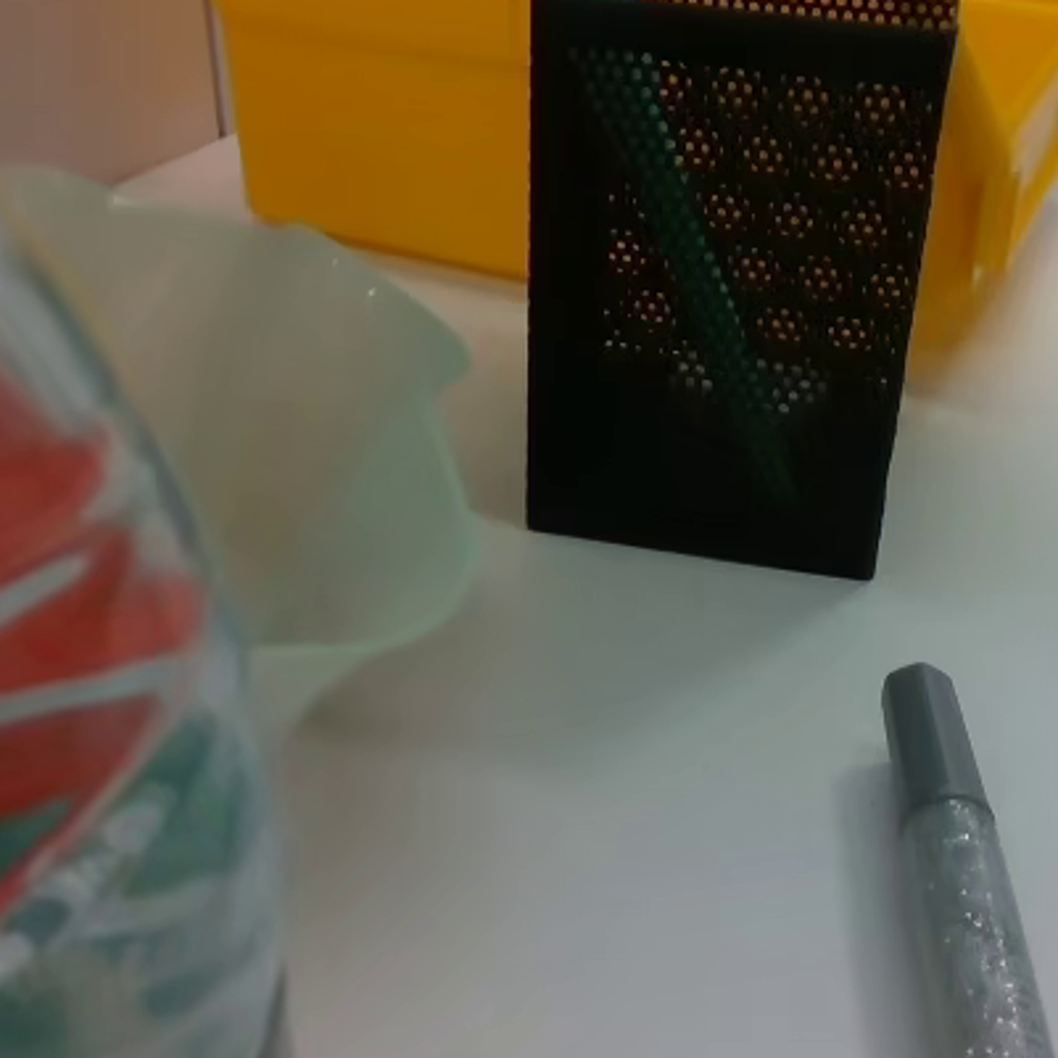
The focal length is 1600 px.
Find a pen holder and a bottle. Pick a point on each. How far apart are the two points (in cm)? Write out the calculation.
Pen holder: at (734, 122), depth ≈ 27.6 cm
Bottle: at (48, 837), depth ≈ 9.4 cm
Gap across the image ≈ 9.6 cm
Depth gap = 27.6 − 9.4 = 18.2 cm
Straight-line distance = √(gap across the image² + depth gap²) = √(9.6² + 18.2²) = 20.6 cm
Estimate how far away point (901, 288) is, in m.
0.287
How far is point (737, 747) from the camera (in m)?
0.275
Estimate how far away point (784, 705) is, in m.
0.285
